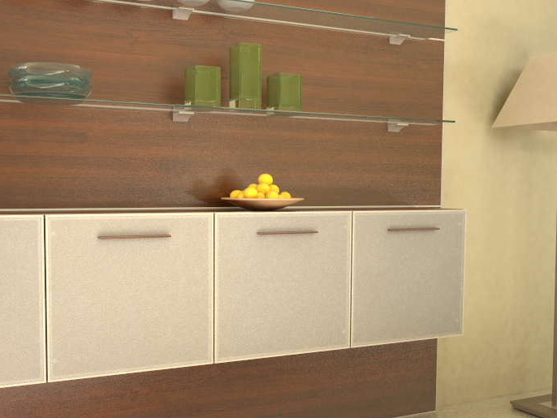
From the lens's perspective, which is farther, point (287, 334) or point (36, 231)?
point (287, 334)

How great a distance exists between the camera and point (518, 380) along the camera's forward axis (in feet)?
13.1

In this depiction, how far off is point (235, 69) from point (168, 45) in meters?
0.30

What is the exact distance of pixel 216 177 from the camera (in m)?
3.03

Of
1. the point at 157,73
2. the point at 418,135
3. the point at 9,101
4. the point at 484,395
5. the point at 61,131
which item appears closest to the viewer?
the point at 9,101

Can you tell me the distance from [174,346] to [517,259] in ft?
7.10

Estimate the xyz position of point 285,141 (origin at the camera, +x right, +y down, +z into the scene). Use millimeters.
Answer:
(29, -295, 3185)

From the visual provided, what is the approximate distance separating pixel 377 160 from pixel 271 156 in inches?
22.3

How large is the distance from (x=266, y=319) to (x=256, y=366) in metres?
0.46

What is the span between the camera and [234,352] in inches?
107

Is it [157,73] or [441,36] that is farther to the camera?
[441,36]

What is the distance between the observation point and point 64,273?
7.84 ft

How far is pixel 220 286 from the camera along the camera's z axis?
8.77 feet

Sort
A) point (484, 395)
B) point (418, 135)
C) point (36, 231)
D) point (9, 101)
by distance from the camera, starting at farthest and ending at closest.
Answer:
point (484, 395)
point (418, 135)
point (9, 101)
point (36, 231)

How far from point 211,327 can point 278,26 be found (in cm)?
135

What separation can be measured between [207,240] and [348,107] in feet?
3.54

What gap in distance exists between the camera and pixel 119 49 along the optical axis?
2.81 m

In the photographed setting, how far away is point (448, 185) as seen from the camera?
146 inches

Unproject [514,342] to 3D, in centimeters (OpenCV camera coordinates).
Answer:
(129, 73, 397)

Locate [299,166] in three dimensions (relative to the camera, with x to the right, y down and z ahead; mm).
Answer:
(91, -187, 3223)

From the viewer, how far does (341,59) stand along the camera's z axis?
3315 mm

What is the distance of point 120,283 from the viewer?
249cm

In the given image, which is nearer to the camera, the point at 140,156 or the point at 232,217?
the point at 232,217
